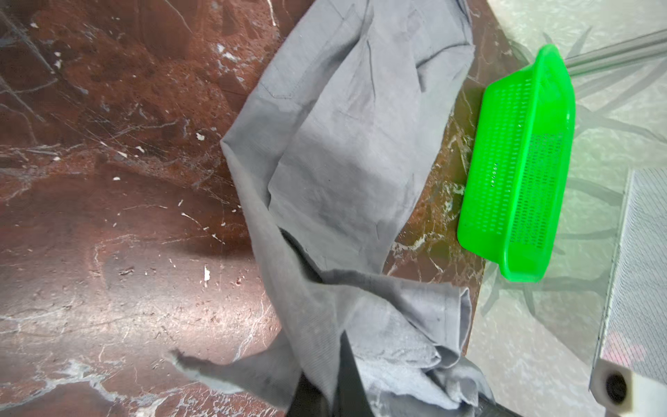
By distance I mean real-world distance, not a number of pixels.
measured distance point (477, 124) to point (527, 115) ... 10.4 cm
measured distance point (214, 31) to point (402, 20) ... 23.5 cm
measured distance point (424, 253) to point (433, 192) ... 10.1 cm
